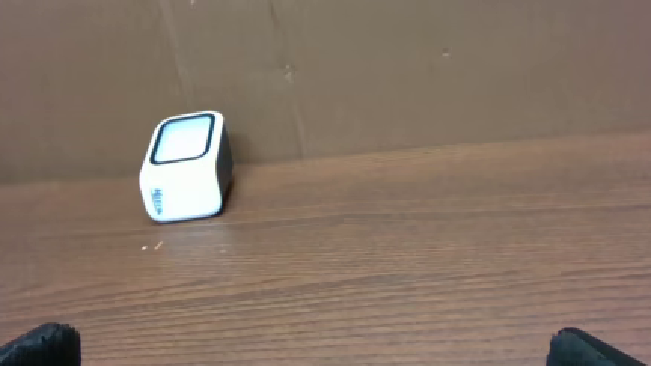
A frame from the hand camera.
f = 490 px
Input: How far does the camera sit from the surface at <186, 219>?
Output: About 55.0 cm.
Input: How far does the camera sit from the surface at <647, 3>?
Output: About 50.3 cm.
Input: How far does the camera sit from the surface at <586, 71>?
Output: About 54.5 cm.
Input: How far does the camera sit from the surface at <647, 353>?
Output: About 30.1 cm.
Input: How far does the camera sit from the surface at <146, 300>?
Output: About 43.1 cm.
Input: How far does the camera sit from the surface at <24, 350>?
Output: About 7.9 cm.
